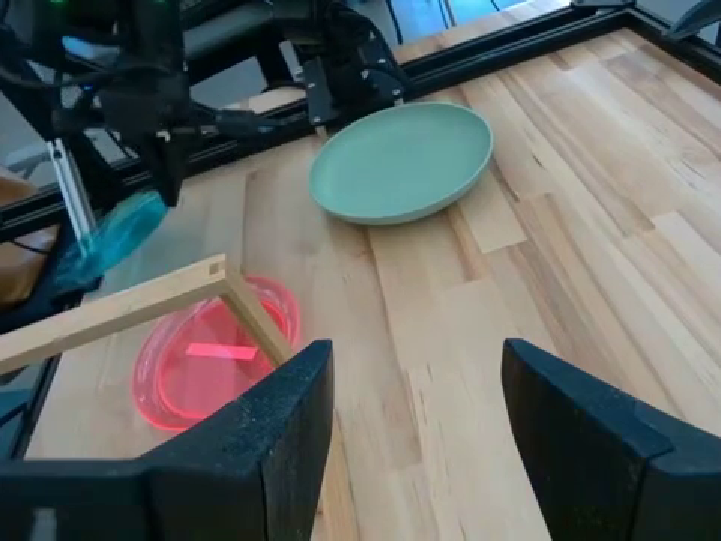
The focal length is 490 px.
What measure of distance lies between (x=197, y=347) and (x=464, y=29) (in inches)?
23.54

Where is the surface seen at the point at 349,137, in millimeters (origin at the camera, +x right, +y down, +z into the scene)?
(-13, -157, 575)

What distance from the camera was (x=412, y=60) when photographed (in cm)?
67.5

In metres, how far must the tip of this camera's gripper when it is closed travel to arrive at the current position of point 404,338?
0.278

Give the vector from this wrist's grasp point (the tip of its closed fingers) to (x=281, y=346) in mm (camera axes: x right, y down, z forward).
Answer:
(-60, 25, 177)

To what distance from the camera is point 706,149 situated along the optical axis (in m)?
0.428

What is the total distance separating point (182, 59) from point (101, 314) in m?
0.295

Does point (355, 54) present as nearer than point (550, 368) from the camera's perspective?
No

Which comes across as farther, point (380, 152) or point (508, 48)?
point (508, 48)

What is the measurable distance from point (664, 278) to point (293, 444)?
36.8cm

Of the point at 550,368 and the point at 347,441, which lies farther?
the point at 347,441

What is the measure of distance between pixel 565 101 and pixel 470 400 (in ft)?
1.249

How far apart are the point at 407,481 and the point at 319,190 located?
0.317 meters

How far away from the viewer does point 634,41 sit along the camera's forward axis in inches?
22.91

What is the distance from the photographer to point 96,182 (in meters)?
0.660

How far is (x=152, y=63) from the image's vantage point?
1.404 ft

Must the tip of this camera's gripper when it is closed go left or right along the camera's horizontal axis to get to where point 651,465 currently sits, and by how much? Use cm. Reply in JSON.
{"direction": "right", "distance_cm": 2.1}

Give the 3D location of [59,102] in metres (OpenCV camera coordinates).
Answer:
(-0.289, -0.161, 0.473)

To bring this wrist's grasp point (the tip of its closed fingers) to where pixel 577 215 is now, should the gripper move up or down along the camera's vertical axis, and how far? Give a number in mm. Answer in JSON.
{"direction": "up", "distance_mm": 67}

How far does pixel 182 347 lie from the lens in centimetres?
44.9

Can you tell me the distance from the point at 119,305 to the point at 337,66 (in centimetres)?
48.4

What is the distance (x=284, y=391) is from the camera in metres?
0.078

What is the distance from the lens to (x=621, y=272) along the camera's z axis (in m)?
0.367

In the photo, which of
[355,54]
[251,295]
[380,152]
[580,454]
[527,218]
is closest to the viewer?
[580,454]

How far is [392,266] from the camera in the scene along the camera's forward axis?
1.453ft

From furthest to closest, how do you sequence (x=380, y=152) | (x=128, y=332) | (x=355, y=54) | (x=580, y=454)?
(x=355, y=54)
(x=380, y=152)
(x=128, y=332)
(x=580, y=454)

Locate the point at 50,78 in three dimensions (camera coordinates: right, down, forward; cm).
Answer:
(-35.1, -21.7, 55.8)
